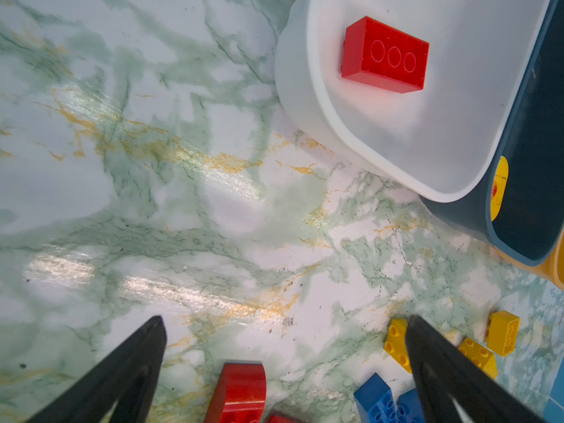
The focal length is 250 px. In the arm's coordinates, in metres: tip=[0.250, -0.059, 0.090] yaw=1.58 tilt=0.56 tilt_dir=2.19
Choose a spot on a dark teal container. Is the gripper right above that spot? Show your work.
Dark teal container: at (548, 136)
Spot straight below the gripper: (225, 250)
Offset right in the image ≈ 0.356 m
Offset up in the image ≈ 0.072 m
Image right, in the arm's axes = (cos(yaw), sin(yaw)) = (cos(1.58), sin(1.58)) = (-0.009, 1.000)
Image up, in the arm's axes = (-sin(yaw), cos(yaw)) = (-1.000, -0.009)
Move = offset right × image right + offset up × image up = 0.356 × (-0.009, 1.000) + 0.072 × (-1.000, -0.009) = (-0.075, 0.355) m
Goal = tip + move = (0.250, -0.059) + (-0.075, 0.355) = (0.175, 0.296) m
Distance to move = √((-0.075)² + 0.355²) = 0.363 m
Lined up (within 0.02 m)? 0.363 ≥ 0.02, so no
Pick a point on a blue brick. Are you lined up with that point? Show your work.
Blue brick: at (372, 396)
Spot straight below the gripper: (225, 250)
Offset right in the image ≈ 0.133 m
Offset up in the image ≈ -0.161 m
Image right, in the arm's axes = (cos(yaw), sin(yaw)) = (cos(1.58), sin(1.58)) = (-0.009, 1.000)
Image up, in the arm's axes = (-sin(yaw), cos(yaw)) = (-1.000, -0.009)
Move = offset right × image right + offset up × image up = 0.133 × (-0.009, 1.000) + (-0.161) × (-1.000, -0.009) = (0.160, 0.134) m
Goal = tip + move = (0.250, -0.059) + (0.160, 0.134) = (0.410, 0.075) m
Distance to move = √(0.160² + 0.134²) = 0.209 m
Lined up (within 0.02 m)? 0.209 ≥ 0.02, so no
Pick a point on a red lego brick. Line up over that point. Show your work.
Red lego brick: at (384, 60)
Spot straight below the gripper: (225, 250)
Offset right in the image ≈ 0.107 m
Offset up in the image ≈ 0.119 m
Image right, in the arm's axes = (cos(yaw), sin(yaw)) = (cos(1.58), sin(1.58)) = (-0.009, 1.000)
Image up, in the arm's axes = (-sin(yaw), cos(yaw)) = (-1.000, -0.009)
Move = offset right × image right + offset up × image up = 0.107 × (-0.009, 1.000) + 0.119 × (-1.000, -0.009) = (-0.120, 0.106) m
Goal = tip + move = (0.250, -0.059) + (-0.120, 0.106) = (0.130, 0.047) m
Distance to move = √((-0.120)² + 0.106²) = 0.160 m
Lined up already (within 0.02 m)? 0.160 ≥ 0.02, so no
